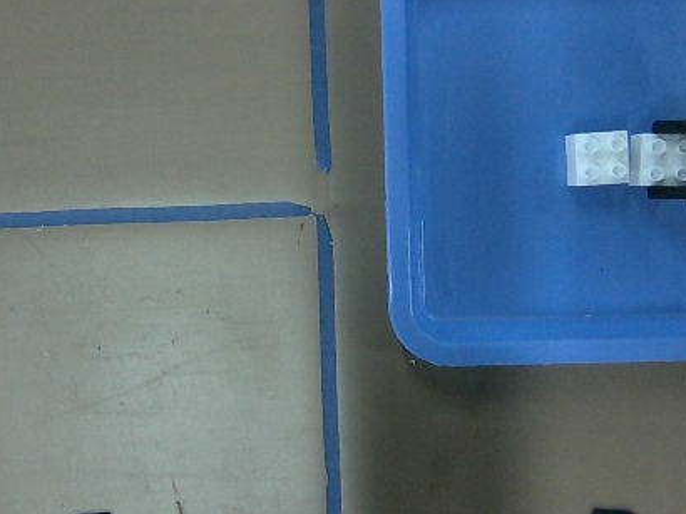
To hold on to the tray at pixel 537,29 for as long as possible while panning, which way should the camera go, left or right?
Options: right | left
right
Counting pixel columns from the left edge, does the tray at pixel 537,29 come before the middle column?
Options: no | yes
no
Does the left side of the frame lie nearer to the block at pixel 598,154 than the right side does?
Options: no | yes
no
